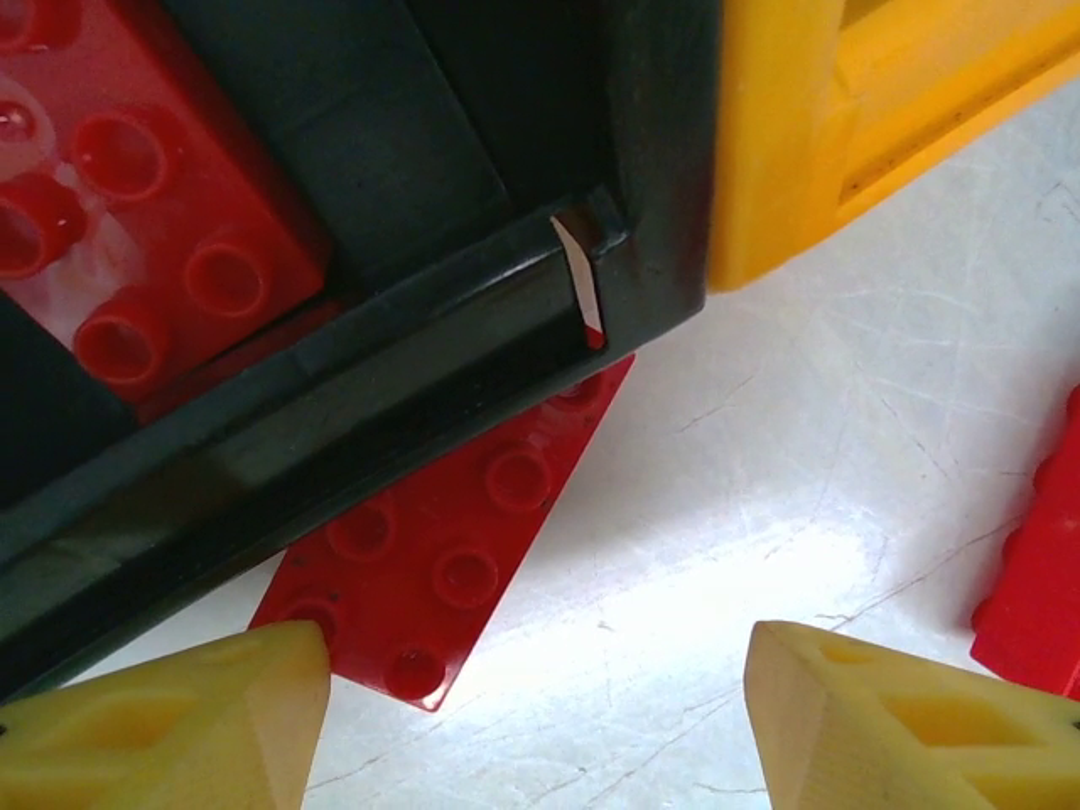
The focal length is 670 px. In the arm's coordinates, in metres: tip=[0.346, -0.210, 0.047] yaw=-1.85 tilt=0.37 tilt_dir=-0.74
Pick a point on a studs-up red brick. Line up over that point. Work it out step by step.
Studs-up red brick: pixel (402, 581)
Going straight down, the gripper lands at: (508, 582)
Gap right in the picture ~ -0.018 m
Gap up in the picture ~ 0.009 m
Picture right, in the arm's axes = (cos(yaw), sin(yaw)) = (cos(-1.85), sin(-1.85)) = (-0.276, -0.961)
Picture up, in the arm's axes = (-sin(yaw), cos(yaw)) = (0.961, -0.276)
Move = gap right * picture right + gap up * picture up = -0.018 * (-0.276, -0.961) + 0.009 * (0.961, -0.276) = (0.014, 0.015) m
Target = tip + move = (0.346, -0.210) + (0.014, 0.015) = (0.360, -0.195) m
Distance to move = sqrt(0.014**2 + 0.015**2) = 0.021 m
Lined up to begin with (within 0.02 m)? 0.021 >= 0.02, so no
